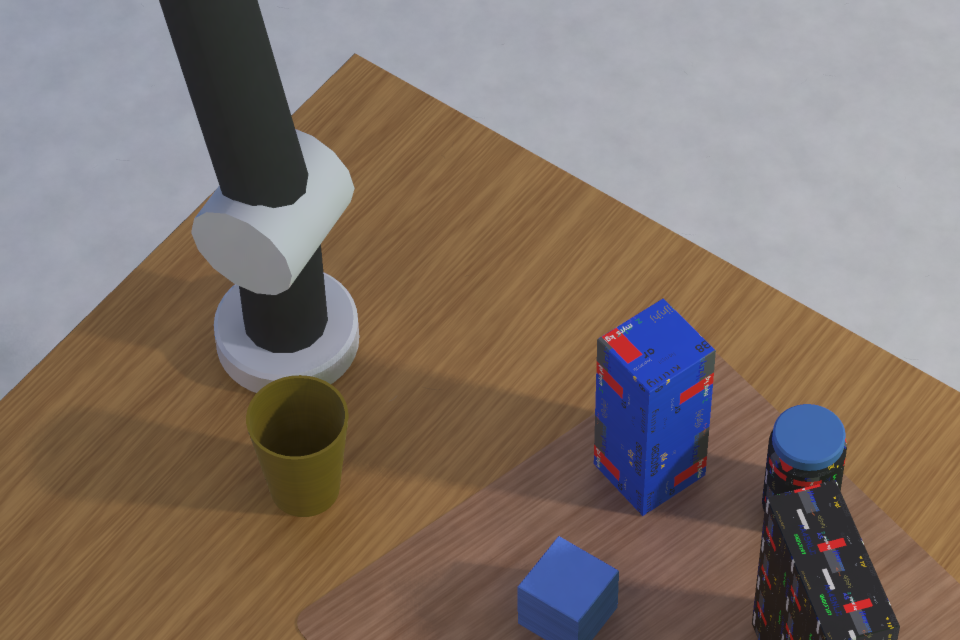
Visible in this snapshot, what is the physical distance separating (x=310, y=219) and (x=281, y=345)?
7.03 inches

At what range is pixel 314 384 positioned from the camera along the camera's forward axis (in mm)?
2638

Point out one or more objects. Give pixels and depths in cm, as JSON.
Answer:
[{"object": "cup", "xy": [299, 442], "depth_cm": 269.8}, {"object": "cube", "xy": [567, 594], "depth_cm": 255.4}]

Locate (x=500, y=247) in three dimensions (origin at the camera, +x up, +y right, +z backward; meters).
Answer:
(0.070, 0.020, -2.864)

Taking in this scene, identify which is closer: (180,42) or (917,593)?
(180,42)

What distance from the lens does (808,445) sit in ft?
8.455

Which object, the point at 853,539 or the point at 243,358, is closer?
the point at 853,539

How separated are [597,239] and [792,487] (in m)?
0.385

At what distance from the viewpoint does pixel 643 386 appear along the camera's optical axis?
2525mm

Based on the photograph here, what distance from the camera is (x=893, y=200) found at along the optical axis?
12.290 feet

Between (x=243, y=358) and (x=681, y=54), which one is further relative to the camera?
(x=681, y=54)

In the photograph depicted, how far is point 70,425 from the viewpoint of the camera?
9.011 feet

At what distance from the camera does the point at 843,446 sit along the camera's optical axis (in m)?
2.582

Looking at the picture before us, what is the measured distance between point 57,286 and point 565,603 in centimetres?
131.3

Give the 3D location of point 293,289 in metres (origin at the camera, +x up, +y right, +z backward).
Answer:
(0.027, -0.168, -2.676)

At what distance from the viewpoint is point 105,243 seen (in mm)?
3723

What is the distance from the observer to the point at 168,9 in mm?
2421

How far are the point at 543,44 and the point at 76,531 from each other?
142.5 cm
